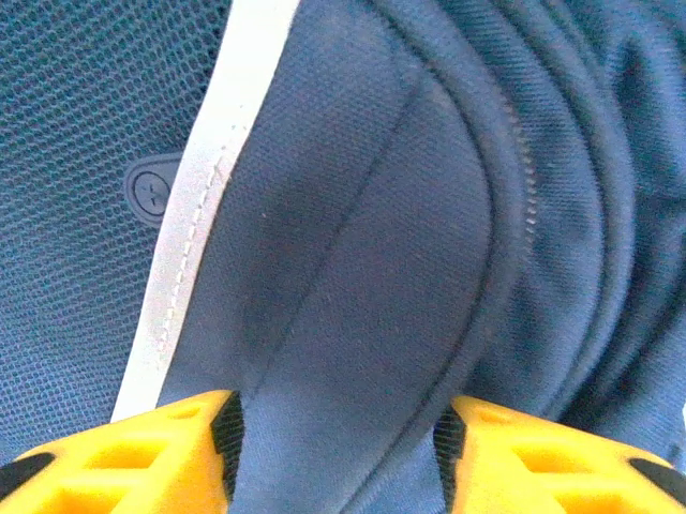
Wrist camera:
The distance between the lens and pixel x=611, y=162 is 81mm.
Pixel x=440, y=409 has a depth from the camera of 91mm.
Pixel x=440, y=409 and pixel x=550, y=458 sit about 24mm from each other.
Pixel x=337, y=223 has a depth from the camera of 84mm.
Between pixel x=165, y=49 and pixel x=639, y=462, the distance is 107mm.
